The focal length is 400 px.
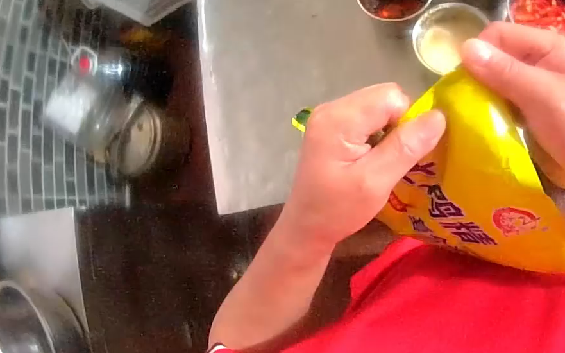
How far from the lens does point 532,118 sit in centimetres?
18.8

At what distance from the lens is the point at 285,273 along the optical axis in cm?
29.9

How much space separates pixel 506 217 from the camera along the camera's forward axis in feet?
0.735

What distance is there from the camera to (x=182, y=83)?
1.880 meters

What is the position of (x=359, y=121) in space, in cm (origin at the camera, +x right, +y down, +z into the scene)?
(4.4, -3.2, 22.7)

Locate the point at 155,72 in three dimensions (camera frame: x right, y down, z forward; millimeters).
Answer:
(-603, -484, 1747)

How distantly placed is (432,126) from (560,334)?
179 mm

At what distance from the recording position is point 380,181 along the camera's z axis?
229 mm

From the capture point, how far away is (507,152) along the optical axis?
0.199m

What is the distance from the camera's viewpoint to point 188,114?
1.824 meters

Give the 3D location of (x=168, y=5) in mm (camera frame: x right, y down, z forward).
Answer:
(-512, -736, 1556)

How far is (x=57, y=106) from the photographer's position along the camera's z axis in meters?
1.487

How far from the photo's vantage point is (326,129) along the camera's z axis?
0.775 ft
